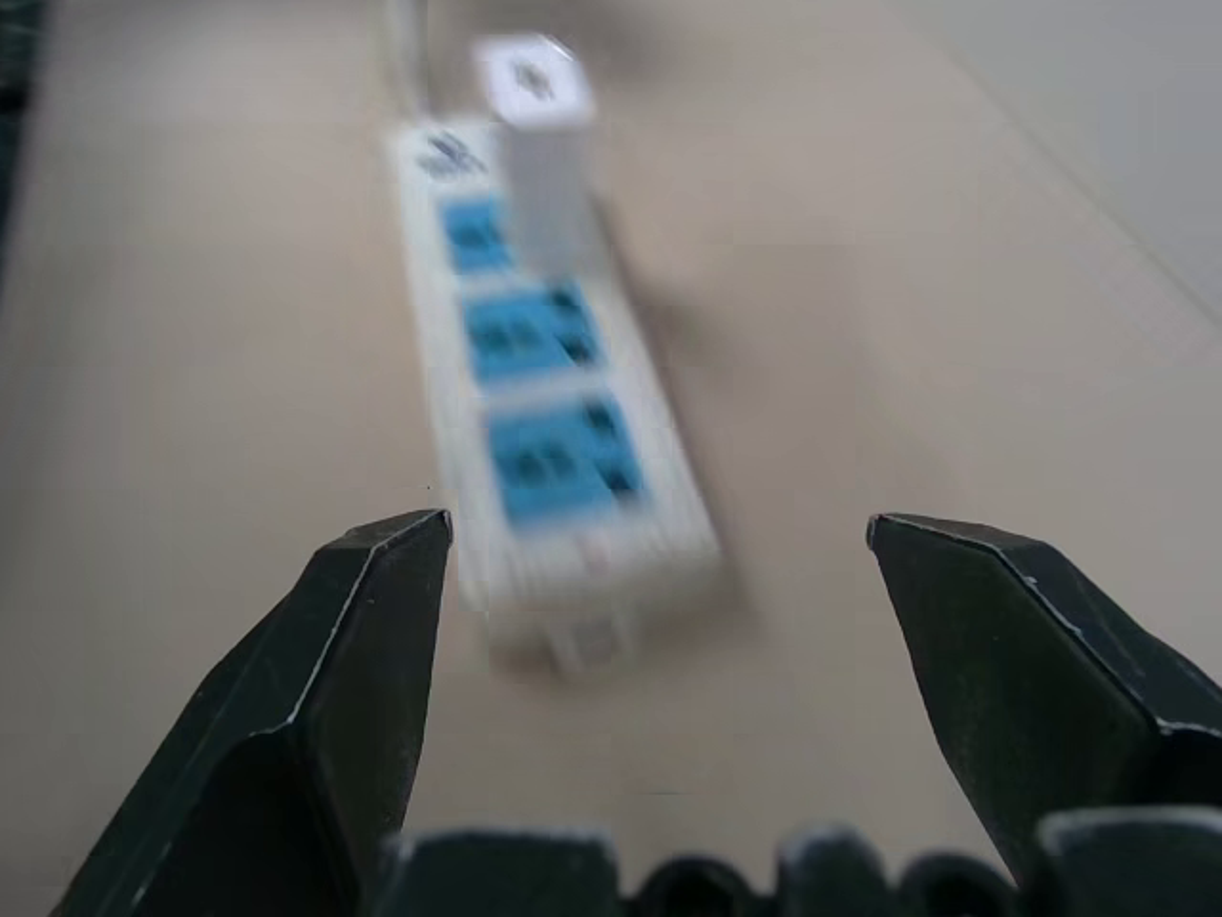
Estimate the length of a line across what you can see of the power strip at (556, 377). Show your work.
Physical size ≈ 5.9 cm
Endpoints: (434, 422), (644, 345)
Size in the image = √((644 - 434)² + (422 - 345)²) = 224 px
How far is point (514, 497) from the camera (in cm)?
17.2
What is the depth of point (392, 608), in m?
0.076
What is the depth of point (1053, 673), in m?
0.067
